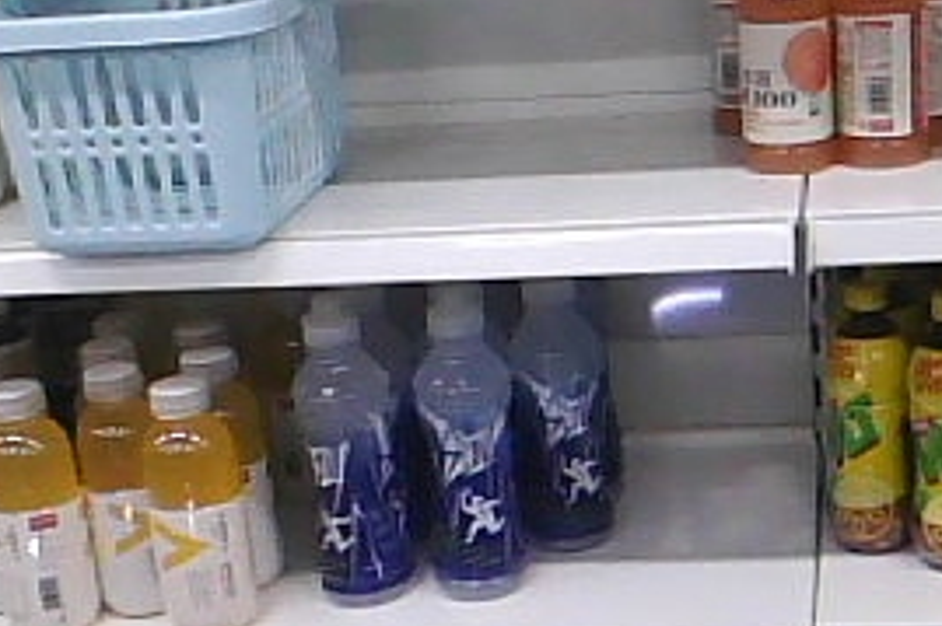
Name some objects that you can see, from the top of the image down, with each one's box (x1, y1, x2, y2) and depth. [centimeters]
- blue bottle: [511, 280, 616, 549]; 130.5 cm
- blue bottle: [413, 290, 525, 602]; 122.3 cm
- blue bottle: [294, 301, 417, 605]; 122.7 cm

